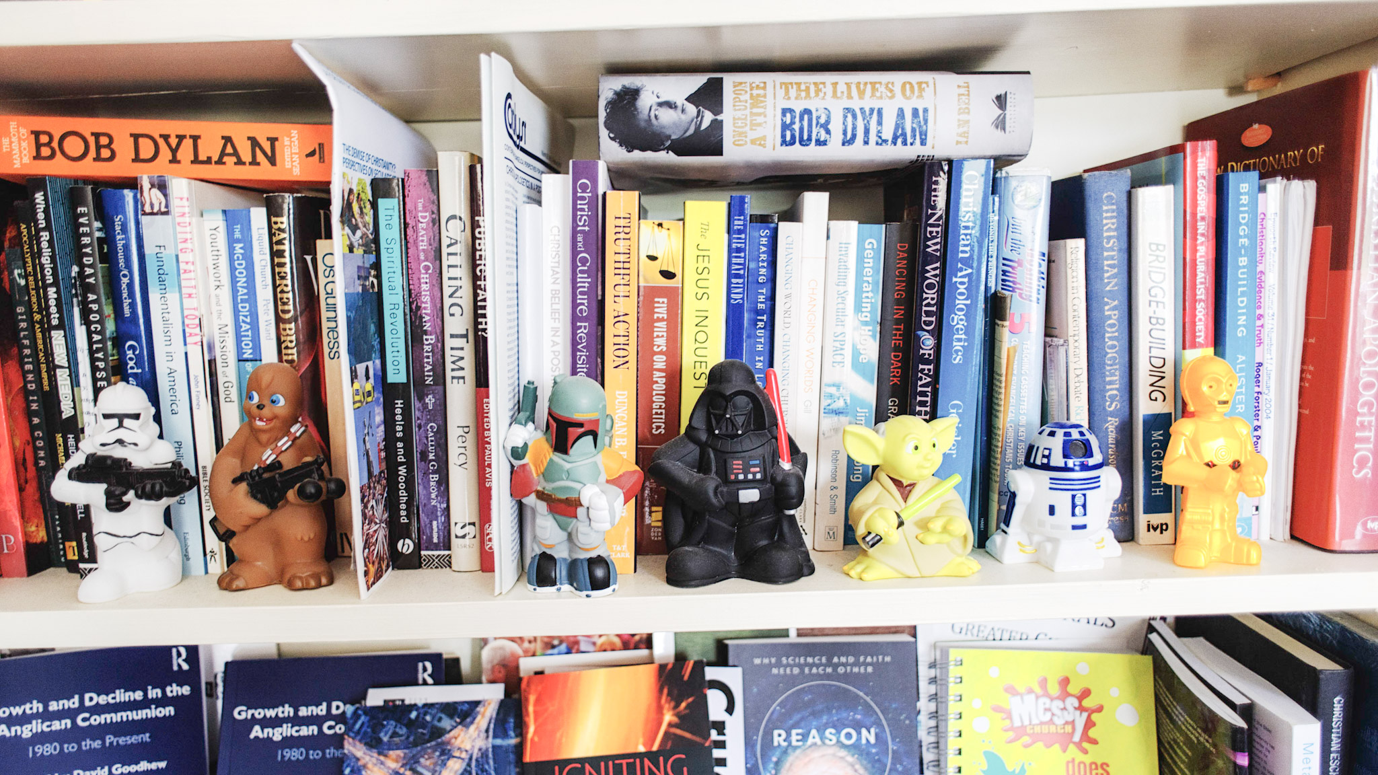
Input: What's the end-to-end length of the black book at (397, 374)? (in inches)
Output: 8.5
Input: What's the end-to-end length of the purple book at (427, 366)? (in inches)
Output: 8.7
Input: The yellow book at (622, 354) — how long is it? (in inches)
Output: 8.3
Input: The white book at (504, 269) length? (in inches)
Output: 10.9
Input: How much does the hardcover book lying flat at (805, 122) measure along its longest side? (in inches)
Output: 9.6
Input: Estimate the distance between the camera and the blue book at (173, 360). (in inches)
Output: 18.2
